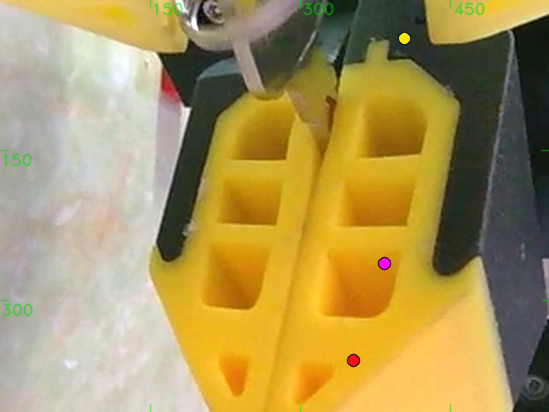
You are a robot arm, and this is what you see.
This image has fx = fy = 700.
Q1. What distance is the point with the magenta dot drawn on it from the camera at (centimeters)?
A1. 9.1cm.

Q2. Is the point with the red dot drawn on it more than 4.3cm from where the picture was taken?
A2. Yes.

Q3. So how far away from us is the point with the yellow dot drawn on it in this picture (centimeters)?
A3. Roughly 10.7cm.

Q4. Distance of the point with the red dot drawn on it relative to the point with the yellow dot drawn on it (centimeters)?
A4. The distance is about 5.0cm.

